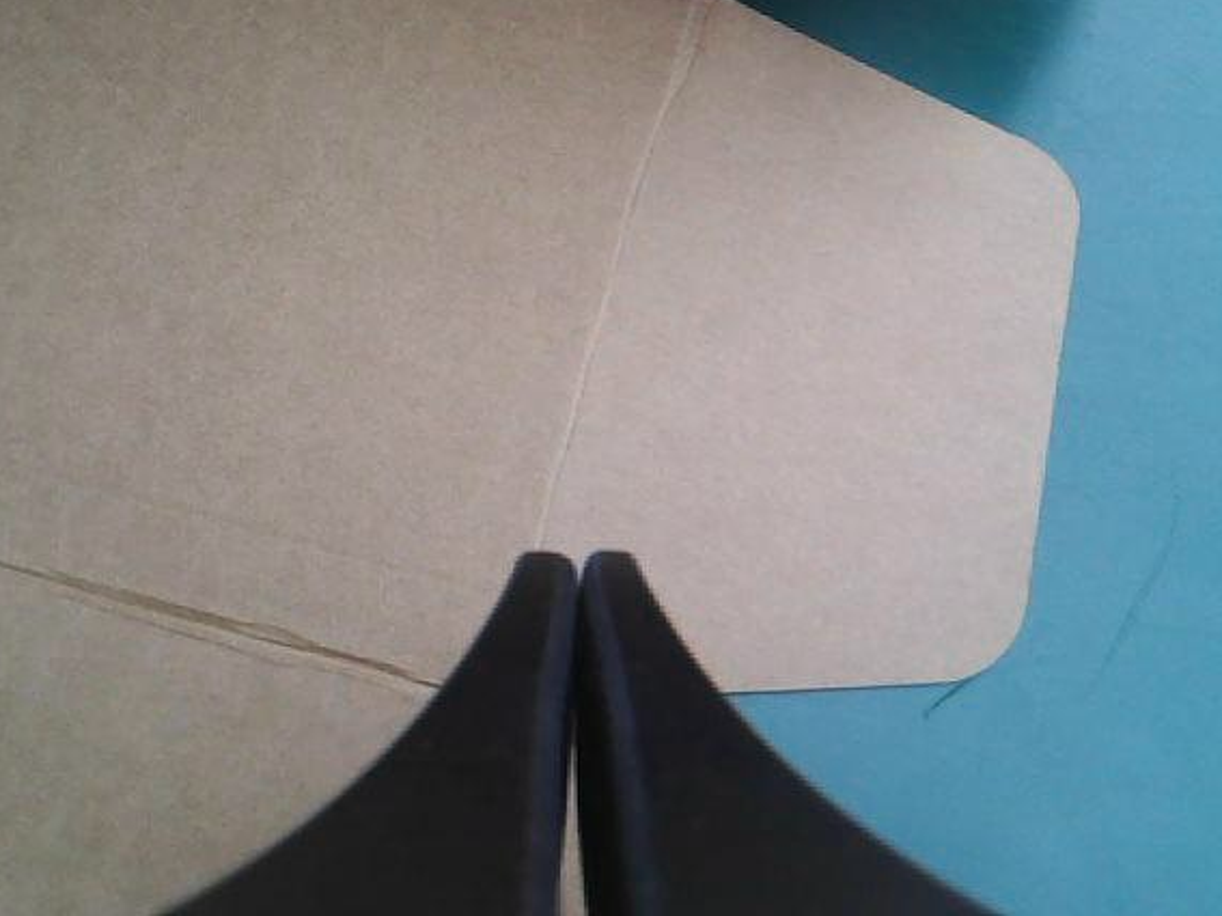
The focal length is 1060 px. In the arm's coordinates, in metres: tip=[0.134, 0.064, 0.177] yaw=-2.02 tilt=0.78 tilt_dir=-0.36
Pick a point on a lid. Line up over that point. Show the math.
Lid: pixel (311, 248)
Going straight down, the gripper lands at: (606, 710)
Gap right in the image ≈ -0.073 m
Gap up in the image ≈ 0.107 m
Image right, in the arm's axes = (cos(yaw), sin(yaw)) = (cos(-2.02), sin(-2.02)) = (-0.434, -0.901)
Image up, in the arm's axes = (-sin(yaw), cos(yaw)) = (0.901, -0.434)
Move = gap right × image right + gap up × image up = -0.073 × (-0.434, -0.901) + 0.107 × (0.901, -0.434) = (0.128, 0.019) m
Target = tip + move = (0.134, 0.064) + (0.128, 0.019) = (0.262, 0.083) m
Distance to move = √(0.128² + 0.019²) = 0.129 m
Lined up to begin with (within 0.02 m)? 0.129 ≥ 0.02, so no
